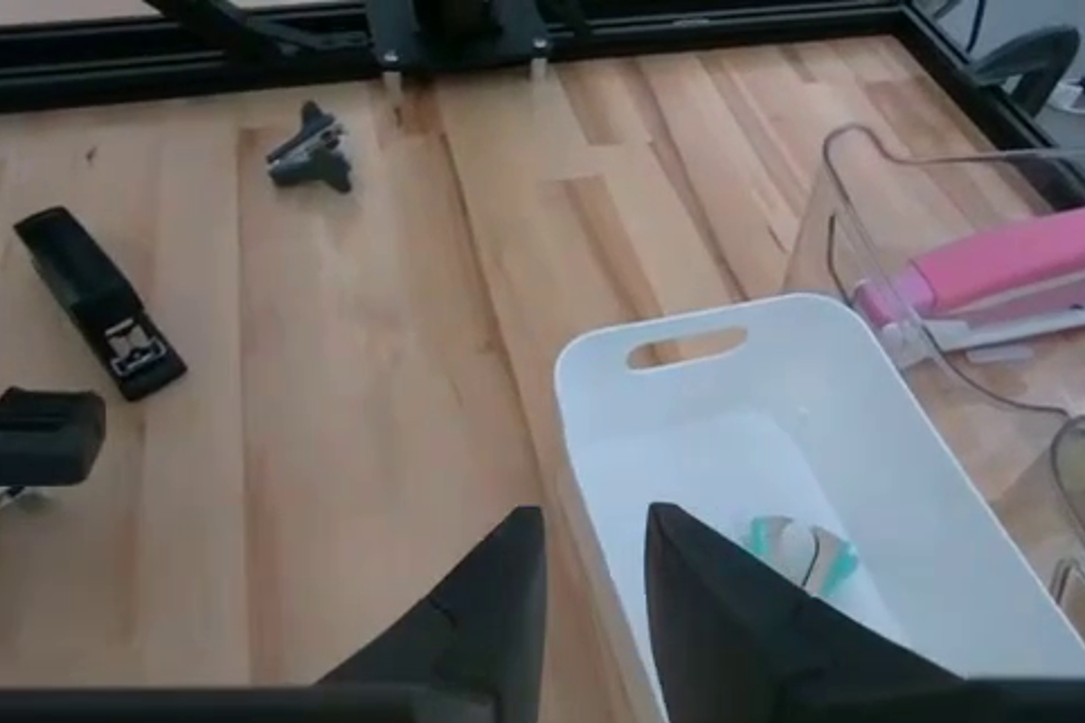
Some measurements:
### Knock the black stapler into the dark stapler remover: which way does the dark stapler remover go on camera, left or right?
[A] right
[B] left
A

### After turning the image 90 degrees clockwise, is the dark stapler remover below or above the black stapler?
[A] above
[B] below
B

